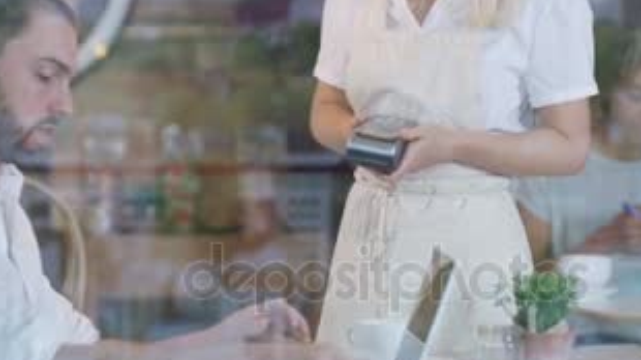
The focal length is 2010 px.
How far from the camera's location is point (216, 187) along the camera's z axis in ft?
15.5

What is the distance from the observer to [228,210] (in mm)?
4707

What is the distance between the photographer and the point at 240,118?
485 centimetres

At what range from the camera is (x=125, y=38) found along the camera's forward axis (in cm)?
466

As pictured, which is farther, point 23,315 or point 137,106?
point 137,106

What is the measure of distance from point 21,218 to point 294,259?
172 centimetres

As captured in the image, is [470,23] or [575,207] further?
[575,207]

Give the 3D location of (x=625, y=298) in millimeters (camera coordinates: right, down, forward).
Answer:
(665, 260, 4376)

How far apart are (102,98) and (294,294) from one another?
653 mm

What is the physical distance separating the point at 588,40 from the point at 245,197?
48.3 inches

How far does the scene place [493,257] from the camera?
365 cm

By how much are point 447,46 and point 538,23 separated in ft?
0.57

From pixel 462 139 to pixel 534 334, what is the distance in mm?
889

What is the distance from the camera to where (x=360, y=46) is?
12.3ft

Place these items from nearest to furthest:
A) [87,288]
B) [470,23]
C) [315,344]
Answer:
1. [315,344]
2. [470,23]
3. [87,288]

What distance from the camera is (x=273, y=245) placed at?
465 cm

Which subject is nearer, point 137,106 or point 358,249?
point 358,249

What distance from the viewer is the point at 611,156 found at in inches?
201

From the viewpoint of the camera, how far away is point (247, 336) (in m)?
2.79

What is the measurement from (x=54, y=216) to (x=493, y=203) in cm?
105

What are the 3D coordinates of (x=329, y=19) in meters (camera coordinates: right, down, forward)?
(0.02, -0.32, 4.02)

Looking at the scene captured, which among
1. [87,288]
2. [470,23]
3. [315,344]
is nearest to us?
[315,344]

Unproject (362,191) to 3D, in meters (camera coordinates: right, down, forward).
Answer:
(0.08, 0.02, 3.78)
